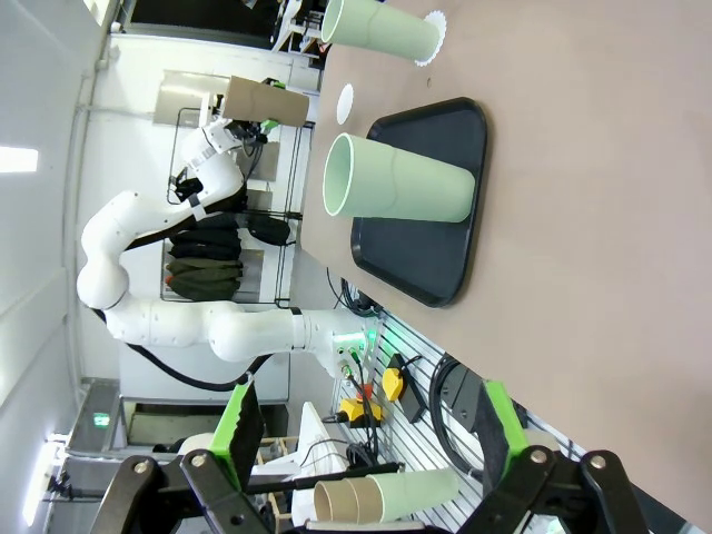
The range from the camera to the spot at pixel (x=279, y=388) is 4042 mm.
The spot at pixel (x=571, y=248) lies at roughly 322 mm from the camera.
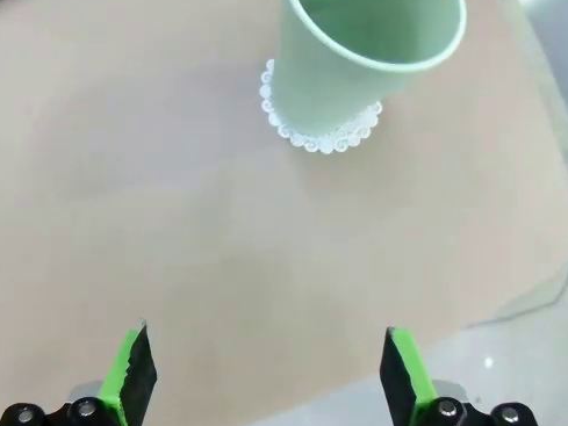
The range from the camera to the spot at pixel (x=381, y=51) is 263 mm.
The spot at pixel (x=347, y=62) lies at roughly 167 mm from the camera.
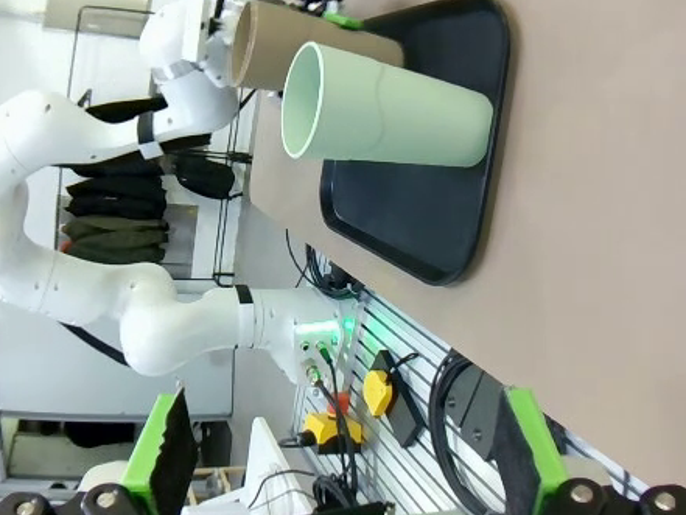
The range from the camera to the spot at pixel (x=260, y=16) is 476 mm.
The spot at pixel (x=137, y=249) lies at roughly 3916 mm from the camera.
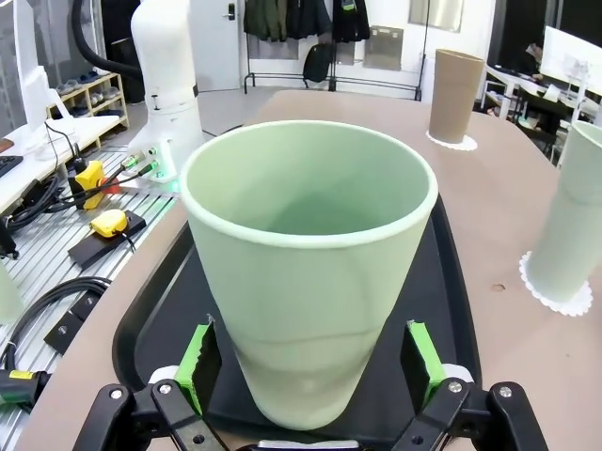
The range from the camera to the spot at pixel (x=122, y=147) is 861 mm.
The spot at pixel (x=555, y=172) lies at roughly 491 mm from the camera.
